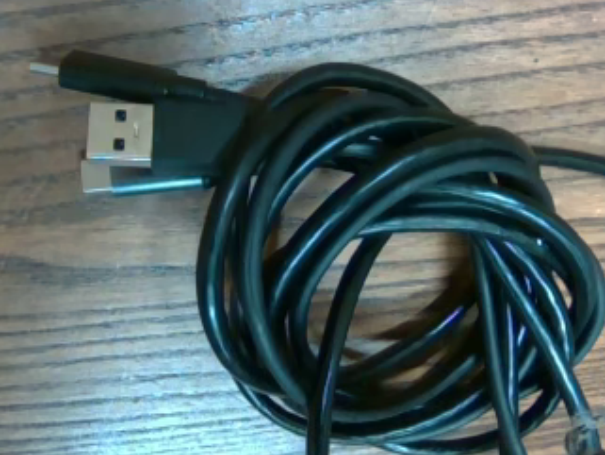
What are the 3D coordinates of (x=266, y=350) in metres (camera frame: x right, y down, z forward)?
(-0.007, 0.024, 0.117)

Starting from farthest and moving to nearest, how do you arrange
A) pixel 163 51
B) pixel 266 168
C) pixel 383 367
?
pixel 383 367, pixel 163 51, pixel 266 168

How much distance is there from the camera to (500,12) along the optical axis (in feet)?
0.497

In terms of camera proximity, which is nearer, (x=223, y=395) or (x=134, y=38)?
(x=134, y=38)

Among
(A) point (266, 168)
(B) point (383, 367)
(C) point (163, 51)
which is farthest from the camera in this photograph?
(B) point (383, 367)

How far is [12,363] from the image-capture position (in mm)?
147

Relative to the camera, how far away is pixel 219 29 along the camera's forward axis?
13.8 centimetres

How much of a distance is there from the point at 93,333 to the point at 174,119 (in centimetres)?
6.2

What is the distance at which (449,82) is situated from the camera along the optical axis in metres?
0.153

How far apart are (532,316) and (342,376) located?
4.8cm

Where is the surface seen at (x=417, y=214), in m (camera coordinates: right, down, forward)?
(0.023, -0.003, 0.126)

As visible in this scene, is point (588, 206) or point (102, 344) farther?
point (588, 206)

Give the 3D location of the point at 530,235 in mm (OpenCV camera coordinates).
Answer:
(48, 2, 133)

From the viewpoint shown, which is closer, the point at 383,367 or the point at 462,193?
the point at 462,193

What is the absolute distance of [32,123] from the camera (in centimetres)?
13.4

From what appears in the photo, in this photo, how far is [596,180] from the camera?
170 millimetres

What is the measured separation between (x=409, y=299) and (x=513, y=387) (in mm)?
34

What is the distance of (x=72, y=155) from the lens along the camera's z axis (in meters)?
0.137

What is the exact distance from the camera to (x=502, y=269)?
0.142m

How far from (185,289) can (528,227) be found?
0.081 m

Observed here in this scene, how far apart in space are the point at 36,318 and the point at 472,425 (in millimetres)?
127

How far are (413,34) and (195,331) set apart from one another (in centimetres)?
9.0

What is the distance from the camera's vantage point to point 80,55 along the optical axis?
126 mm
